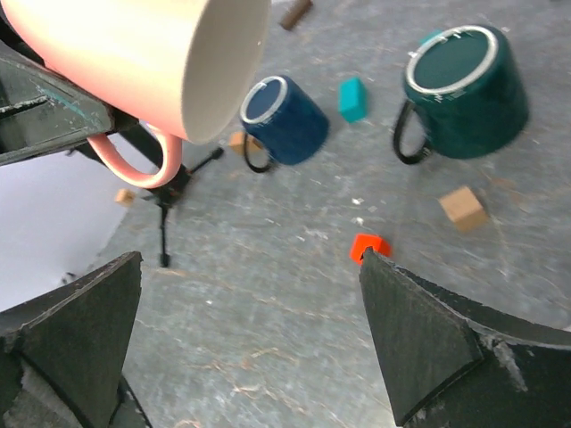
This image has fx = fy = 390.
### Using a depth slice that isolates whichever of the dark blue mug at x=283, y=119 and the wooden block at x=465, y=211 is nearer, would the slice exclude the wooden block at x=465, y=211?
No

### Which of the wooden block at x=465, y=211 or the dark blue mug at x=283, y=119 does not have the other one to its right, from the camera's view?
The wooden block

### A gripper heading camera-left to come level with the wooden block at x=465, y=211 halts here. Which error is this, overshot or stopped short?
Overshot

### In OpenGL-style texture coordinates with v = 0 at the bottom of the image, which has the smaller v, the dark blue mug at x=283, y=119 or the wooden block at x=465, y=211?
The wooden block

